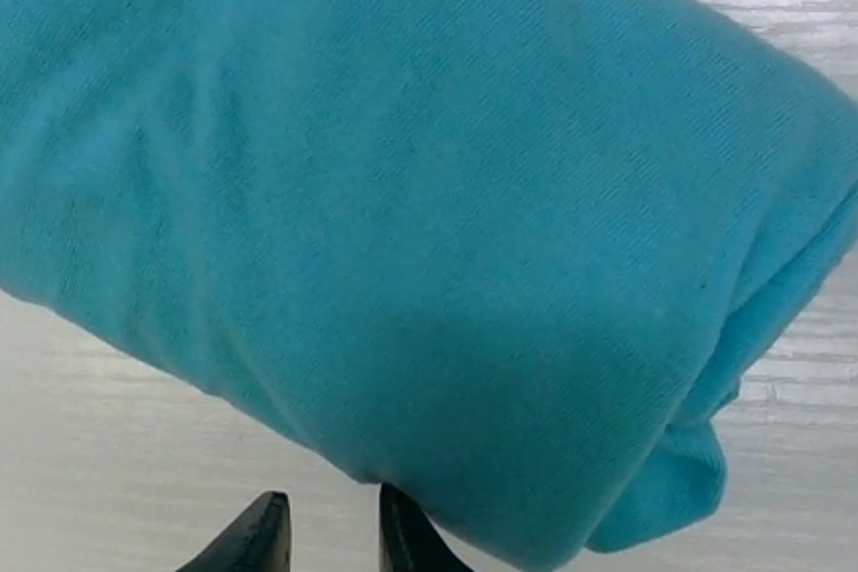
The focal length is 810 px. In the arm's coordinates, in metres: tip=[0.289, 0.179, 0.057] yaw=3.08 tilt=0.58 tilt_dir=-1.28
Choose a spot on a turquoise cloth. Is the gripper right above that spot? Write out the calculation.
Turquoise cloth: pixel (426, 185)
Where the gripper would land: (371, 441)
Gap right in the picture ≈ 0.020 m
Gap up in the picture ≈ 0.059 m
Picture right, in the arm's axes = (cos(yaw), sin(yaw)) = (cos(3.08), sin(3.08)) = (-0.998, 0.062)
Picture up, in the arm's axes = (-sin(yaw), cos(yaw)) = (-0.062, -0.998)
Move = gap right · picture right + gap up · picture up = 0.020 · (-0.998, 0.062) + 0.059 · (-0.062, -0.998) = (-0.024, -0.058) m
New position = tip + move = (0.289, 0.179) + (-0.024, -0.058) = (0.265, 0.121) m
Distance to move = √((-0.024)² + (-0.058)²) = 0.063 m
Lined up (within 0.02 m)? 0.063 ≥ 0.02, so no
